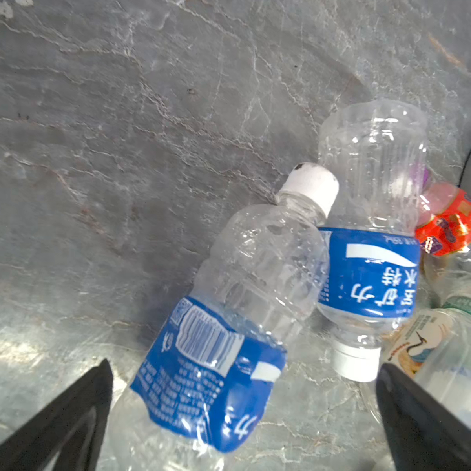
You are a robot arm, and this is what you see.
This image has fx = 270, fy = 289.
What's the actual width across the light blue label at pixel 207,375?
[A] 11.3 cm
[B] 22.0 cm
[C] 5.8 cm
[C] 5.8 cm
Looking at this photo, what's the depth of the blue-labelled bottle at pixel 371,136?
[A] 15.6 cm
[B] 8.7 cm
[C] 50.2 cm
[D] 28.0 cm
[A] 15.6 cm
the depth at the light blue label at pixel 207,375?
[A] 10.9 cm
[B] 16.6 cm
[A] 10.9 cm
